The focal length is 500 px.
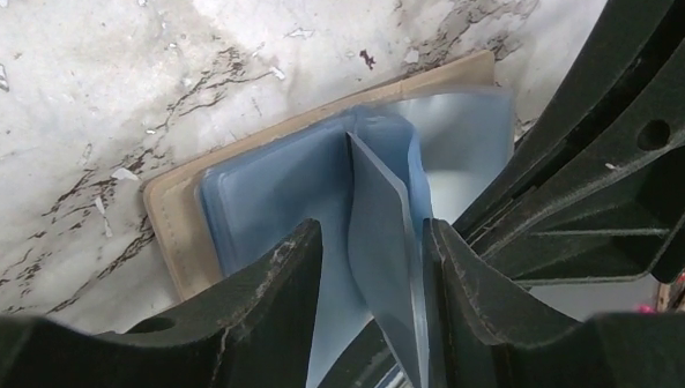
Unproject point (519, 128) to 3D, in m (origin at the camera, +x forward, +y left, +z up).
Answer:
(0.282, -0.104, 0.038)

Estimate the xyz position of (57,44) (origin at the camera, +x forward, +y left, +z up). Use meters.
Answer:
(0.121, 0.066, 0.035)

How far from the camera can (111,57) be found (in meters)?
0.130

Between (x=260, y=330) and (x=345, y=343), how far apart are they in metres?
0.140

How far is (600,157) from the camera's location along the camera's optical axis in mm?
137

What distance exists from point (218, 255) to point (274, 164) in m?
0.033

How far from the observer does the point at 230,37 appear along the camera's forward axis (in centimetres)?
14.9

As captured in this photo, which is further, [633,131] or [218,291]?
[633,131]

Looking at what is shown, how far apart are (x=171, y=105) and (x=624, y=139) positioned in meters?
0.128

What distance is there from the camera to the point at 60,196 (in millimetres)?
132

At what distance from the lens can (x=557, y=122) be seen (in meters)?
0.148

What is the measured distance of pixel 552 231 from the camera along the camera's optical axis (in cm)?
15.3

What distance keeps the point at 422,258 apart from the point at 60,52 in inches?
4.16

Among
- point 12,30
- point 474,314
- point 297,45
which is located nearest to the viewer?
point 474,314

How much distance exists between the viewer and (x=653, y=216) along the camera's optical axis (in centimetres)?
15.7

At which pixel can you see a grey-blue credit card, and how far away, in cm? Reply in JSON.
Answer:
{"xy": [382, 217], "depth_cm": 16.1}

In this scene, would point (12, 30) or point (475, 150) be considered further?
point (475, 150)

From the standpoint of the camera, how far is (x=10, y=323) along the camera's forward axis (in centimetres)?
3.7
